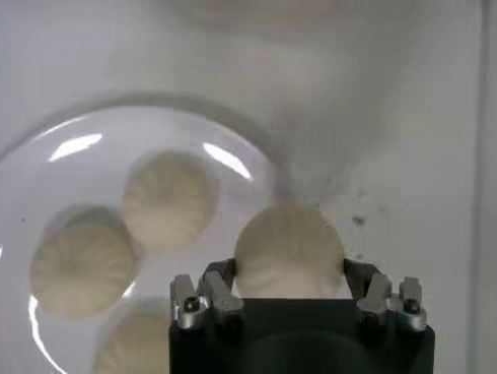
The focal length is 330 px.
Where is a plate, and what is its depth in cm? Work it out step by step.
Position in the image: (66, 171)
Edges: (14, 149), (142, 306)
Apparent size = √((142 − 14)² + (306 − 149)²) = 203 px
True size ≈ 20.7 cm
Distance from the camera = focal length × true size ÷ apparent size = 330 × 20.7 ÷ 203 = 33.7 cm
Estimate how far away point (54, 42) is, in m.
0.354
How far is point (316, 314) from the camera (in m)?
0.154
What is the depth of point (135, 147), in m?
0.355
